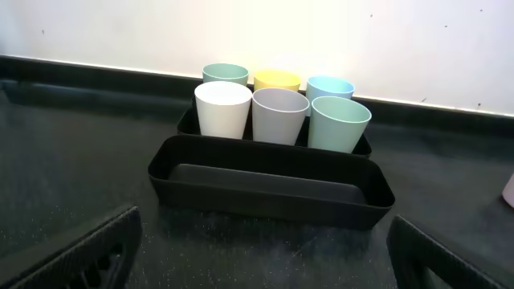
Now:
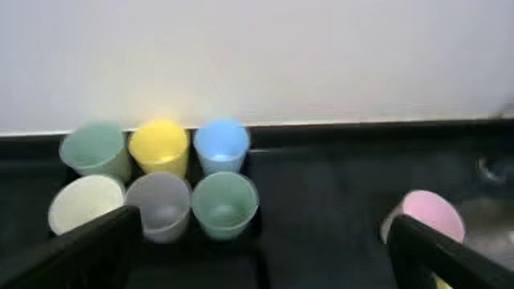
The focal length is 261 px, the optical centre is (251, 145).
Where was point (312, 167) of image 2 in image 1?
[406, 140]
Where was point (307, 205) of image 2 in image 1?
[407, 160]
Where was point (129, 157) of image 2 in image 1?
hidden
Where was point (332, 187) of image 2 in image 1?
[431, 155]
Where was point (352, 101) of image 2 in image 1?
[447, 81]
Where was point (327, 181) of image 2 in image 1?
[425, 151]
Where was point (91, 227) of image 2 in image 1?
on the gripper
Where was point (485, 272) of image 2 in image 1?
on the gripper
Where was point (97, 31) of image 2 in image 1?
out of view
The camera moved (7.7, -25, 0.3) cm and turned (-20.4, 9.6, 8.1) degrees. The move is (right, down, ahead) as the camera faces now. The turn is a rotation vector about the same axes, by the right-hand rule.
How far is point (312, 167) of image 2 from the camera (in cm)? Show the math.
Same point in image 1: (406, 140)
Lens distortion: small
Corrected for the turn = (406, 140) rotated by (20.4, -9.6, -8.1) degrees = (353, 27)
Shift in y = 27 - 167 = -140 px
Pixels from centre = 27 - 145 = -118 px
Depth = (focal length * move down - pixels from centre * move ahead) / shift = (261 * (-25) - (-118) * 0.3) / (-140) = (-6525 - (-35.4)) / (-140) = -6489.6 / (-140) = 46.4 cm
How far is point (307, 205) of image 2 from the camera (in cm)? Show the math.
Same point in image 1: (407, 160)
Lens distortion: small
Corrected for the turn = (407, 160) rotated by (20.4, -9.6, -8.1) degrees = (353, 48)
Shift in y = 48 - 205 = -157 px
Pixels from centre = 48 - 145 = -97 px
Depth = (focal length * move down - pixels from centre * move ahead) / shift = (261 * (-25) - (-97) * 0.3) / (-157) = (-6525 - (-29.1)) / (-157) = -6495.9 / (-157) = 41.4 cm
